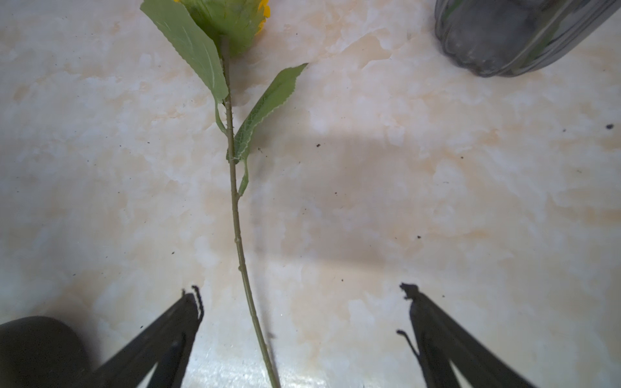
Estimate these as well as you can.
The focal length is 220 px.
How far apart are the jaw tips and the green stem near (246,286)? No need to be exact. Roughly 8 centimeters.
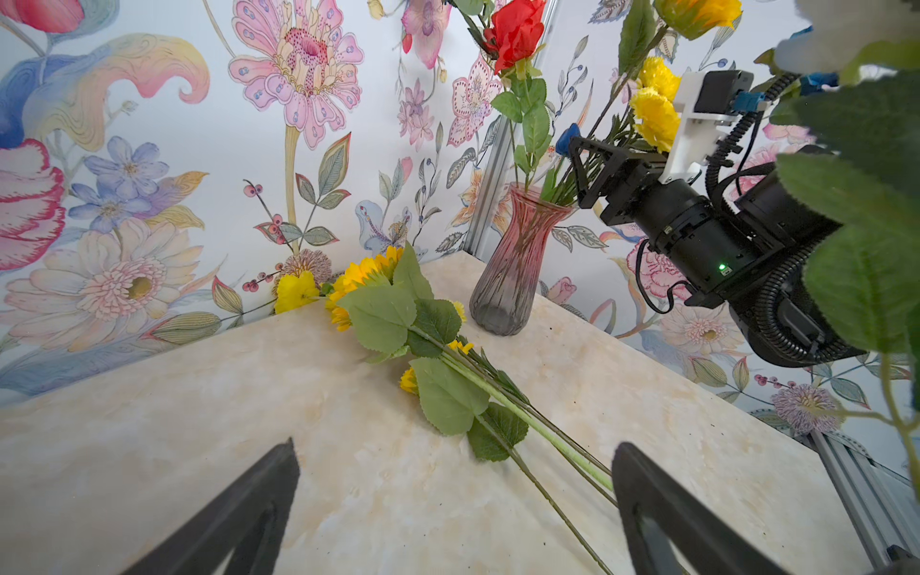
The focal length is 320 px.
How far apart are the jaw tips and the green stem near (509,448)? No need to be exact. Roughly 27 centimeters.
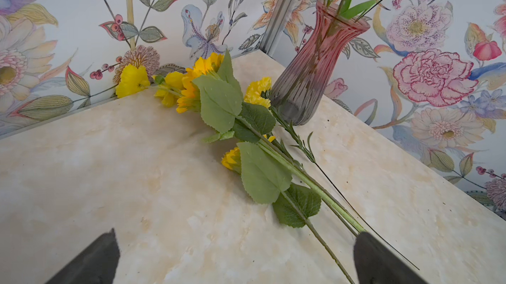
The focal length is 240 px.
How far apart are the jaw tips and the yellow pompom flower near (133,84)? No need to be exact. Roughly 37 centimeters.
